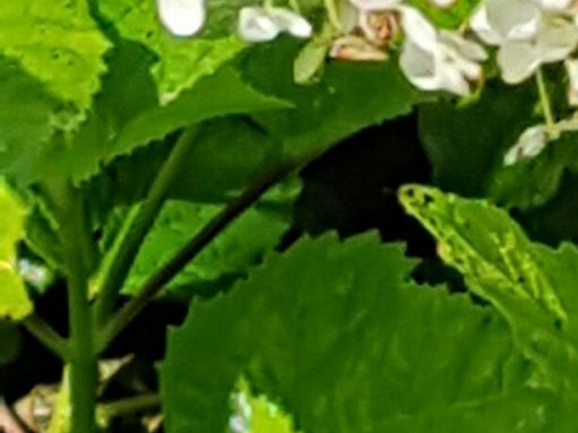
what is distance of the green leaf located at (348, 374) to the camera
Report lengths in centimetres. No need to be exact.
about 60 cm

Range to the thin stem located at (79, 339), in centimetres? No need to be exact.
about 61 cm

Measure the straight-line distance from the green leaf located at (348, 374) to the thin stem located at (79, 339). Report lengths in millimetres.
about 53 mm

